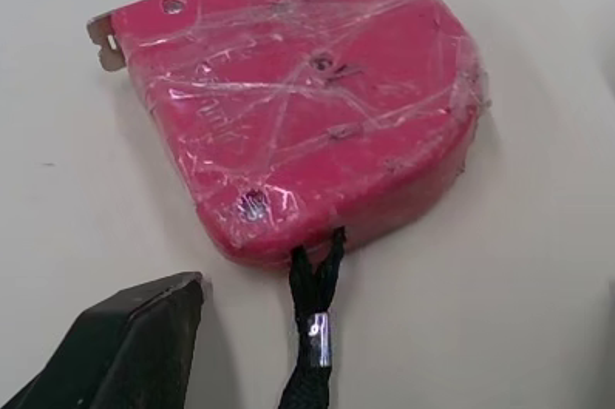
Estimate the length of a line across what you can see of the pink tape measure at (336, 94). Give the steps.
Real span ≈ 5.6 cm
Endpoints: (168, 150), (476, 48)
Span in pixels = √((476 − 168)² + (150 − 48)²) = 324 px
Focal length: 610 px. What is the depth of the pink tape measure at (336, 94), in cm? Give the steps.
Distance from the camera = focal length × real span / span in pixels = 610 × 5.6 / 324 = 10.5 cm
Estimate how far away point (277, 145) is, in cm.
9.8
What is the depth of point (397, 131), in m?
0.098
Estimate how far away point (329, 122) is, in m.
0.099
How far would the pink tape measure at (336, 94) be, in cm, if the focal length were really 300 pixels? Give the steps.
Distance from the camera = focal length × real span / span in pixels = 300 × 5.6 / 324 = 5.2 cm
